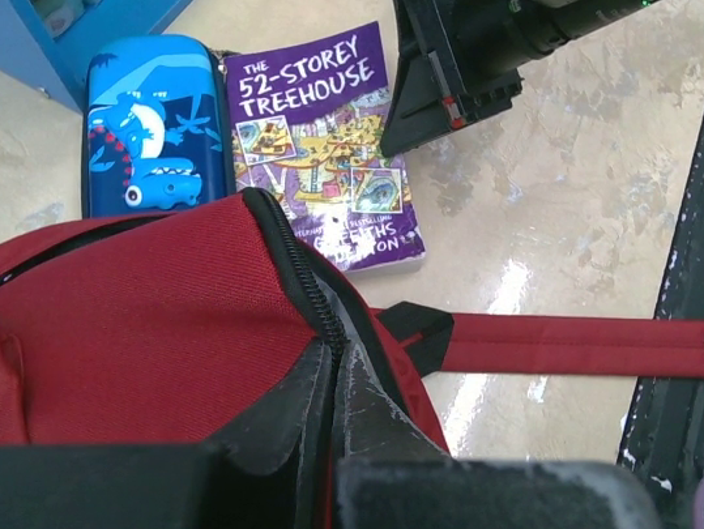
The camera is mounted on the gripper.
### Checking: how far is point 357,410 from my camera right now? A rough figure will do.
Around 4 inches.

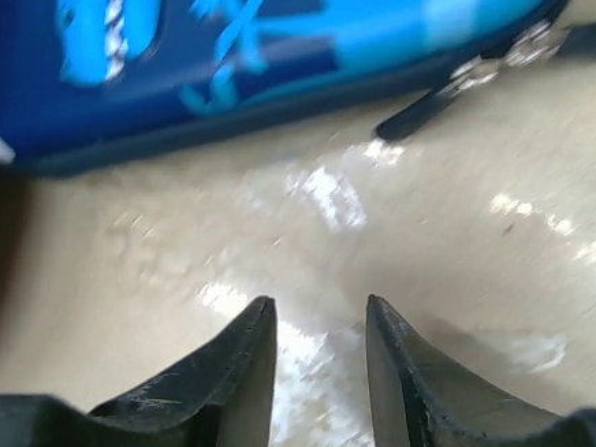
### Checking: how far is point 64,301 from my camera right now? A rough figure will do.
Around 9 inches.

